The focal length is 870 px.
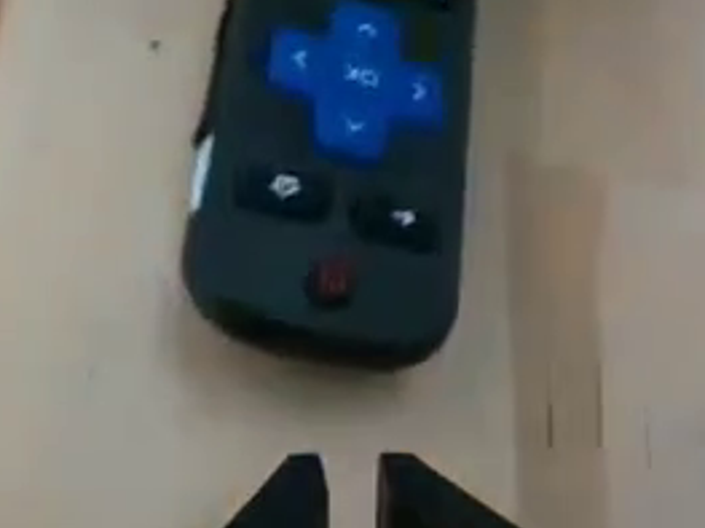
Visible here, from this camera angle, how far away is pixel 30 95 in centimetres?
14.2

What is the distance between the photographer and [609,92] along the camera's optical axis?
0.173 meters

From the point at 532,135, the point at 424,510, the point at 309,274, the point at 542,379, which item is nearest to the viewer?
the point at 424,510

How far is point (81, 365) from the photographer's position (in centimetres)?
12.3

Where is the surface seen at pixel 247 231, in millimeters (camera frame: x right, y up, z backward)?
(-14, 4, -118)

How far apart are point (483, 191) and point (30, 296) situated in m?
0.078

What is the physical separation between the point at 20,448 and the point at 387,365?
0.172ft

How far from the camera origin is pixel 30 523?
4.36 inches

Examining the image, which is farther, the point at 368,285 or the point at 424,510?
the point at 368,285

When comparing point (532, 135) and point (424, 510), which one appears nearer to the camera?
point (424, 510)

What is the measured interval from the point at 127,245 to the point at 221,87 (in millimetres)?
28

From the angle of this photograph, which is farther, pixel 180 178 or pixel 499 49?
pixel 499 49

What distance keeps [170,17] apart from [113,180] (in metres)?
0.036

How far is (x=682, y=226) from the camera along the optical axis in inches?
6.38

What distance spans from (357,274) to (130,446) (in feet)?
0.132

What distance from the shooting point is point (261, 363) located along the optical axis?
0.130 m

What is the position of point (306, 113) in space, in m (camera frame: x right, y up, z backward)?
(-0.007, 0.022, -0.128)

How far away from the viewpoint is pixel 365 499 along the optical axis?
12.4cm

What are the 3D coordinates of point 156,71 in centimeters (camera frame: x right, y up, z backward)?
(-3.4, 3.3, -15.0)

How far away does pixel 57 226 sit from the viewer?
132 mm

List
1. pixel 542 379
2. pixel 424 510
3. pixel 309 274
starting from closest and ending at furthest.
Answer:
1. pixel 424 510
2. pixel 309 274
3. pixel 542 379

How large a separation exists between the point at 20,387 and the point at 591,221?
0.100 metres

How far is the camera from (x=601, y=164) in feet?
0.539
